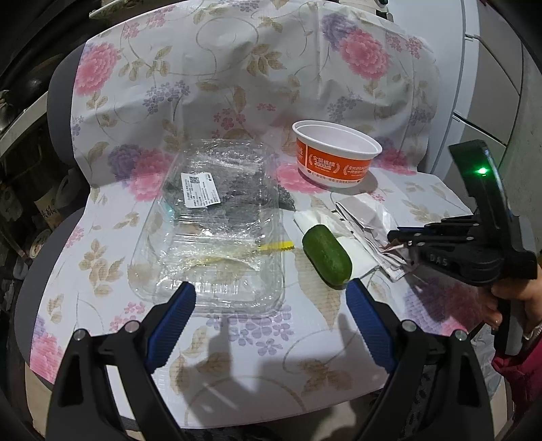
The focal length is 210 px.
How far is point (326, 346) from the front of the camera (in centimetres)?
14.4

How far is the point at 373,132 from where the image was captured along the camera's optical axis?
1.147ft

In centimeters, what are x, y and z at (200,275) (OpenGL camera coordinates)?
(-6.5, -4.4, -18.3)

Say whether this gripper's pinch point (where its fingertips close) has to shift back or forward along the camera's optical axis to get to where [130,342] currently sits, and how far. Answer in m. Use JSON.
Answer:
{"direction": "back", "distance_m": 0.073}

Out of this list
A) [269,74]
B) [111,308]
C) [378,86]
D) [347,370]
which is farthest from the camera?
[378,86]

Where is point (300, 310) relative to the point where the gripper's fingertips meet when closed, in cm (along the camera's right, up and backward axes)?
(2.5, -3.4, -3.3)

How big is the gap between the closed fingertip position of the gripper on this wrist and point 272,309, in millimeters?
46

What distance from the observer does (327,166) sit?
10.59 inches

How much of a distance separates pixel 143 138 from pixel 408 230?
15.57 inches

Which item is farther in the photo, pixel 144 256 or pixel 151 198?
pixel 151 198

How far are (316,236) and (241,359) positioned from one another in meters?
0.12

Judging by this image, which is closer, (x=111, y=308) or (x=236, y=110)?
(x=111, y=308)

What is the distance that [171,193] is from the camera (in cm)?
23.3

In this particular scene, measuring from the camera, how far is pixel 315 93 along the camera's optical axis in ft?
0.96

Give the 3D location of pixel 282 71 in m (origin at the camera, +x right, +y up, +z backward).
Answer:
(0.019, 0.247, -0.261)

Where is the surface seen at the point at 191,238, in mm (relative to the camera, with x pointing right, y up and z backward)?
(-81, -10, -203)

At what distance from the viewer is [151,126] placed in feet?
0.86

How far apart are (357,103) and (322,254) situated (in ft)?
1.01

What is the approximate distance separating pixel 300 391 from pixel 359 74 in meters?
0.45

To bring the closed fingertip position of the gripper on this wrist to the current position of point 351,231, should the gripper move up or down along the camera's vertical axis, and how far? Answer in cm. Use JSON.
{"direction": "up", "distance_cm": 3.1}

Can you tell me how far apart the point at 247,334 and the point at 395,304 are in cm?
14.0

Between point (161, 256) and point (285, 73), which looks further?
point (285, 73)

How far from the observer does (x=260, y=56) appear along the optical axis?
0.785 ft

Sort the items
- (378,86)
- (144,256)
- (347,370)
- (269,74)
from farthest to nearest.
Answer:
(378,86) > (269,74) > (144,256) > (347,370)

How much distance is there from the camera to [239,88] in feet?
0.88

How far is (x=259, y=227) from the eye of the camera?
8.41 inches

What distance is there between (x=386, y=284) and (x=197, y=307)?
18.1 cm
